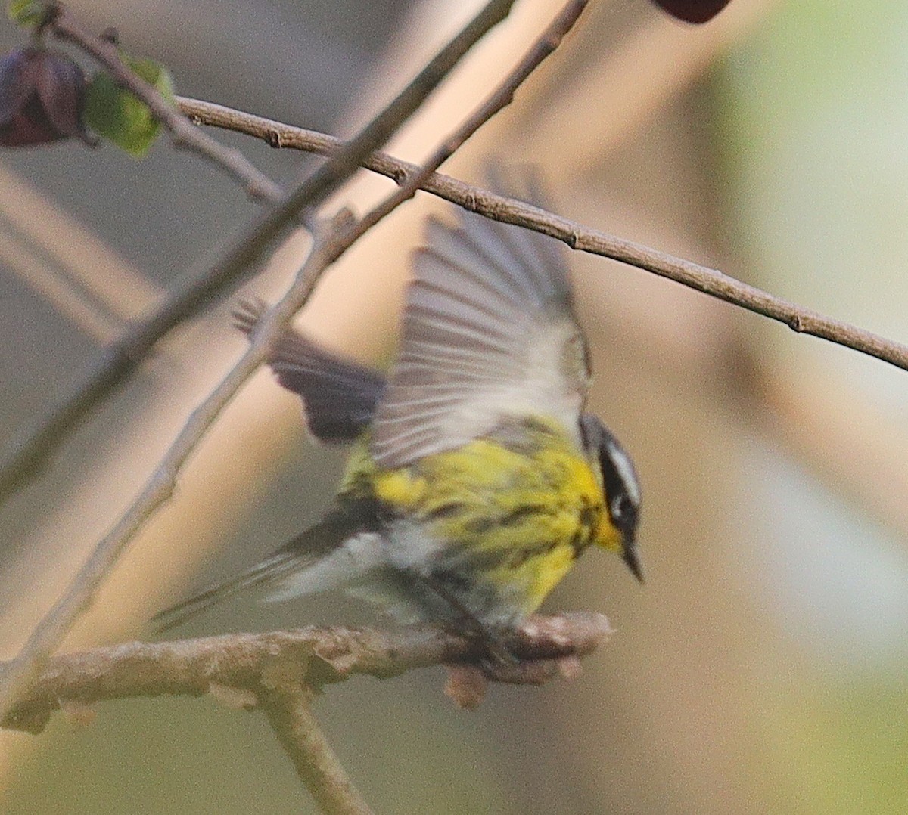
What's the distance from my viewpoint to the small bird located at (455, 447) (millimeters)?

285 millimeters.

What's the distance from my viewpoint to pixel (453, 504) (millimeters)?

283 millimeters.

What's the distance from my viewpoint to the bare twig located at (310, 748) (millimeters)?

265 millimeters.

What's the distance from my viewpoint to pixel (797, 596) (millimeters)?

317 millimeters.

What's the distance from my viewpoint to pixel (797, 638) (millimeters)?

315 millimeters.

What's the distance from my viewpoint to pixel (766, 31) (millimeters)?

368 millimeters.

